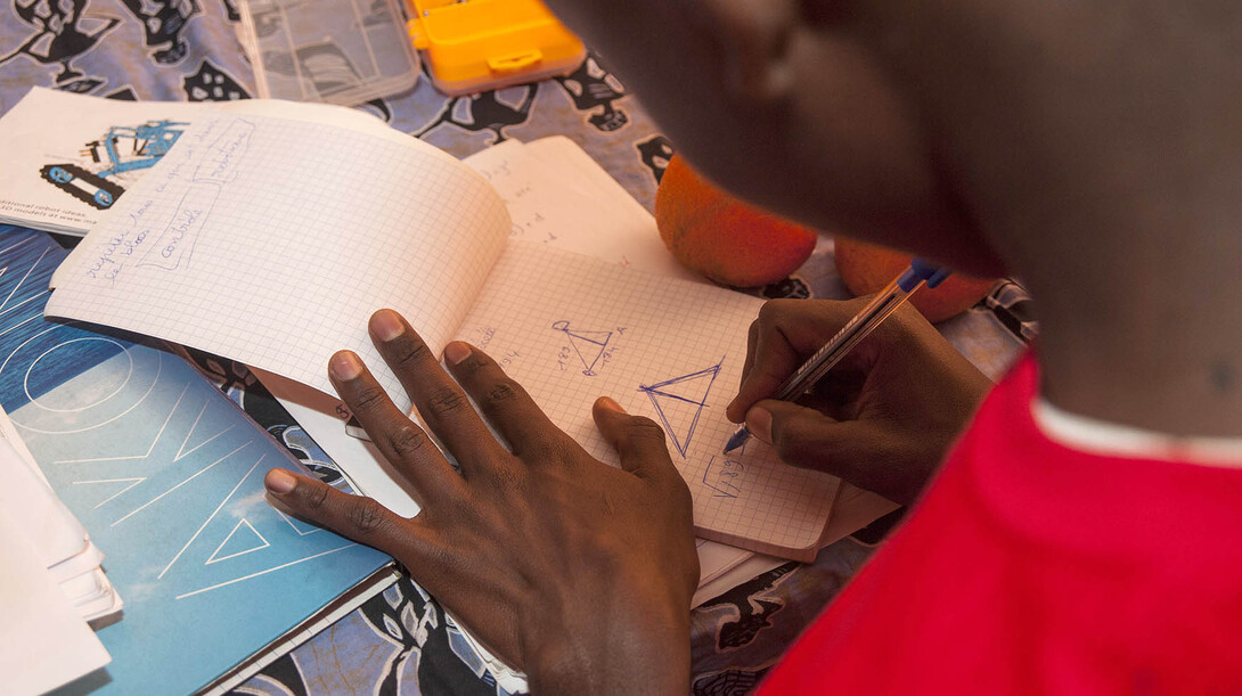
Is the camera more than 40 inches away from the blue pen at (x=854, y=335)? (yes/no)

No

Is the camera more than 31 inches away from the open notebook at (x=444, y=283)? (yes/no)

No

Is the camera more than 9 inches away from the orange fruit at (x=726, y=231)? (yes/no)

Yes

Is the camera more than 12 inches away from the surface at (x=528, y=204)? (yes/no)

Yes

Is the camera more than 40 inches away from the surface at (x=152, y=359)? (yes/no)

No

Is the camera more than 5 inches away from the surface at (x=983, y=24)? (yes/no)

Yes

